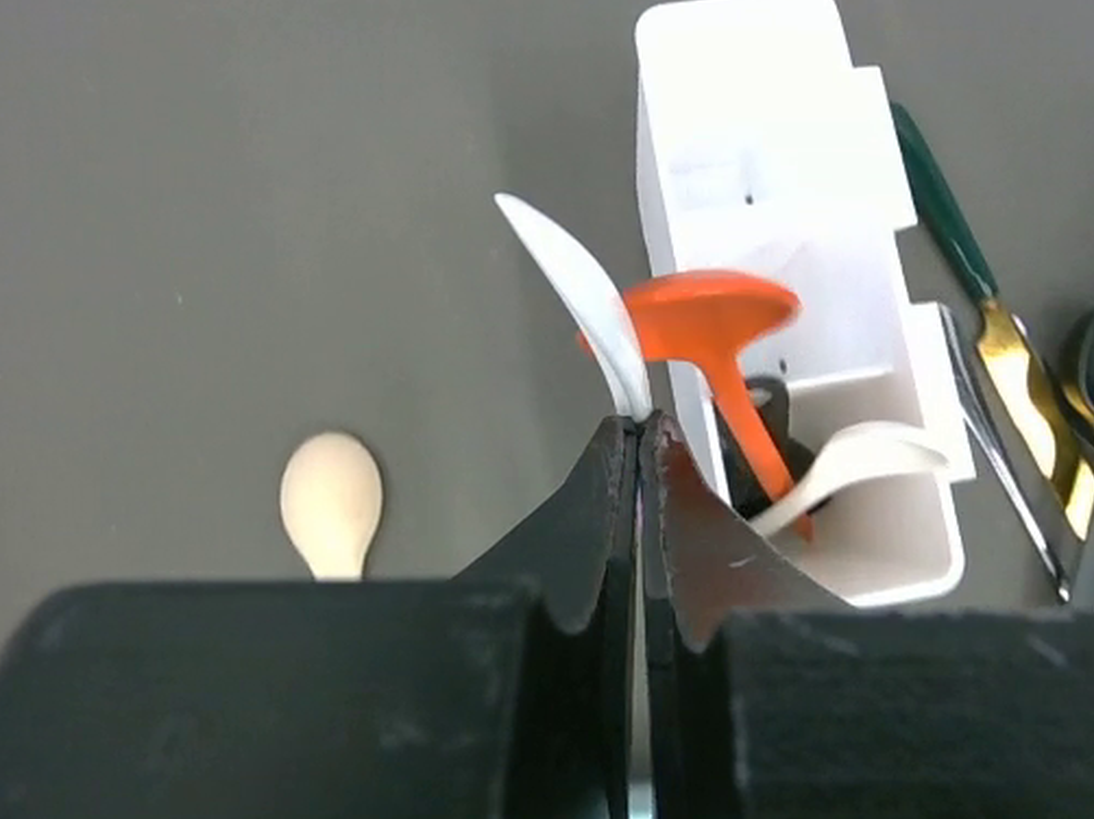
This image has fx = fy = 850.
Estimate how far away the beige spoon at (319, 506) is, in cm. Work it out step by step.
Actual size ~ 3.3 cm
Edges: (283, 509), (383, 503)
Size in the image = sqrt((383 - 283)**2 + (509 - 503)**2) = 100 px
Depth = focal length * actual size / size in the image = 850 * 3.3 / 100 = 28.1 cm
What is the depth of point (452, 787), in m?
0.030
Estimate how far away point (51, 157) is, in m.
0.306
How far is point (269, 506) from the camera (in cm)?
28.8
